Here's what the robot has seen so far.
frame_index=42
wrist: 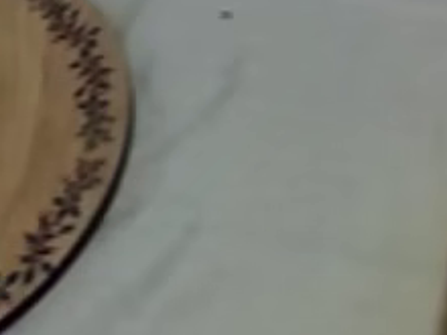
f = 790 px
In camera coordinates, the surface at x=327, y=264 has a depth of 37 centimeters.
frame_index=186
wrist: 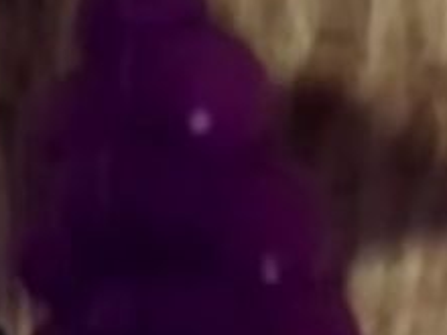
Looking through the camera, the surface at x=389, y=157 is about 16 centimeters away.
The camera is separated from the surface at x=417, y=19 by 15 centimeters.
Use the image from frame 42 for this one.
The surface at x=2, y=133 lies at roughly 43 centimeters from the camera.
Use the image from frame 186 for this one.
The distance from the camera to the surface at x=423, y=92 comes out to 16 centimeters.
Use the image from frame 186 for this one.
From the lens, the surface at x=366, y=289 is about 17 centimeters away.
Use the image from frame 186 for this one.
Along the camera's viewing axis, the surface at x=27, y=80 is 16 centimeters out.
